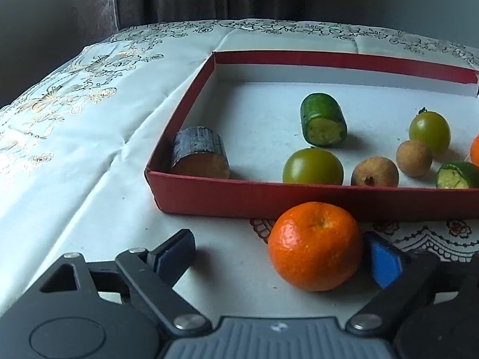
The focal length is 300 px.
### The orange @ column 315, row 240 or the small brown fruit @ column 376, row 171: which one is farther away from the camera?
Farther: the small brown fruit

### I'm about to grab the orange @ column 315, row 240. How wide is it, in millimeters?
Approximately 43 mm.

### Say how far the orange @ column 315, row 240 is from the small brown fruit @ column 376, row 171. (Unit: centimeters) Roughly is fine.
Just about 7 cm.

